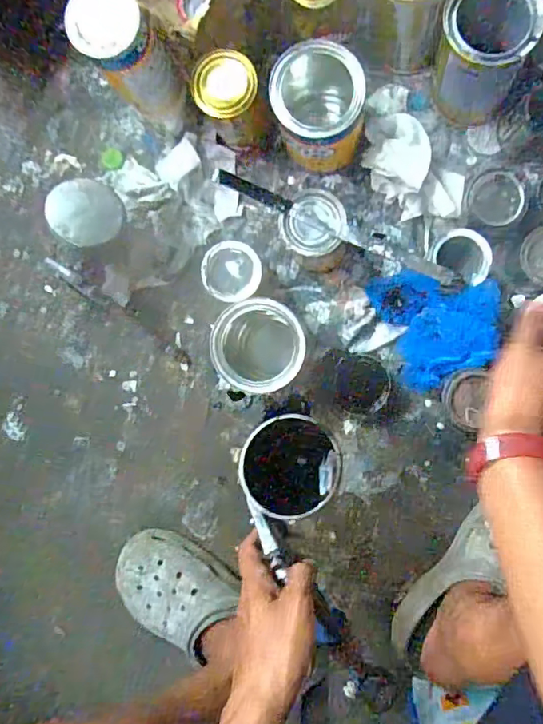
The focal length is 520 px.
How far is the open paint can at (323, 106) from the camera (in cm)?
62.4
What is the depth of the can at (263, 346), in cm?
64.4
